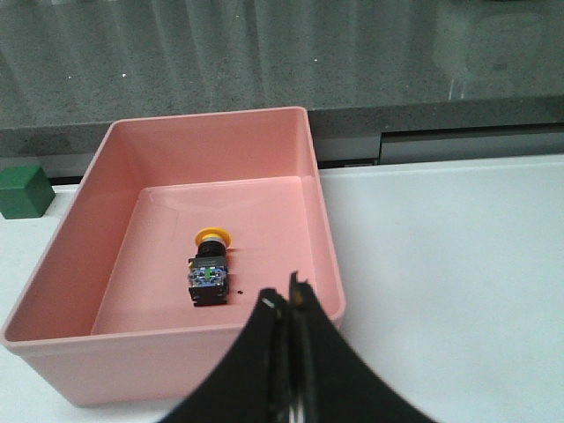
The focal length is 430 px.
can u tell if the pink bin at (104, 321) is left or right of gripper
Answer:
Left.
How far past the fingertips, in the pointing direction, is the pink bin at (104, 321)?
Answer:
10.0 inches.
